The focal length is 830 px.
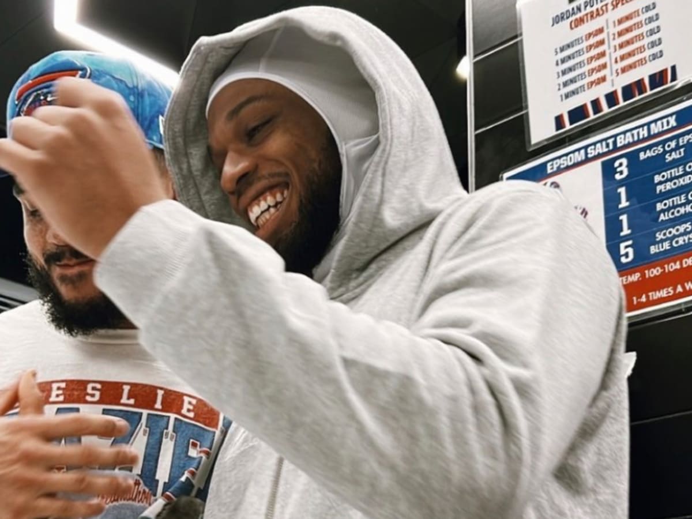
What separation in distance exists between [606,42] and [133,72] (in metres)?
0.86

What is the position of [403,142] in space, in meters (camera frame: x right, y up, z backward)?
(0.07, 0.14, -1.03)

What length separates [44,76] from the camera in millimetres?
1349

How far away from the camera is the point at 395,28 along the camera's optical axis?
137 inches

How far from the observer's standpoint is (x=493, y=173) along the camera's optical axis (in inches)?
64.1

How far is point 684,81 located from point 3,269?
4771mm

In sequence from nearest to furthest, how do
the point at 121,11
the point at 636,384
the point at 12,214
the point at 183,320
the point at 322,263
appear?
the point at 183,320 < the point at 322,263 < the point at 636,384 < the point at 121,11 < the point at 12,214

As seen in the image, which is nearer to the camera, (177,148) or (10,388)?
(10,388)

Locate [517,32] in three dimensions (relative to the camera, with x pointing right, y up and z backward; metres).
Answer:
(0.35, 0.47, -1.71)

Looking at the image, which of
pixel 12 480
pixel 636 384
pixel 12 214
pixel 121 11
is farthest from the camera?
pixel 12 214

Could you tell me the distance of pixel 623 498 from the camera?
0.77 meters

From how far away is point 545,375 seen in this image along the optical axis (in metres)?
0.60

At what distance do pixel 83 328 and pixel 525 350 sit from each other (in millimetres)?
843

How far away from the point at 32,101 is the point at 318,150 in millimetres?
498

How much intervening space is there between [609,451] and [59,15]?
3.14m

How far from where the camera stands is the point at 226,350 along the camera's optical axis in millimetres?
552

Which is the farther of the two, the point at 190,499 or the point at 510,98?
the point at 510,98

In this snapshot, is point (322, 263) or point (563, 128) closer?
point (322, 263)

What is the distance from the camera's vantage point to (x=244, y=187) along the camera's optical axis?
3.87 feet

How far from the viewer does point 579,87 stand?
5.12 ft

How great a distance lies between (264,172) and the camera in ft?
3.82

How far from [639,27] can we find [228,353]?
122 centimetres

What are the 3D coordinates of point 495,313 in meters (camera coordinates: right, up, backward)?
(0.11, -0.04, -0.63)
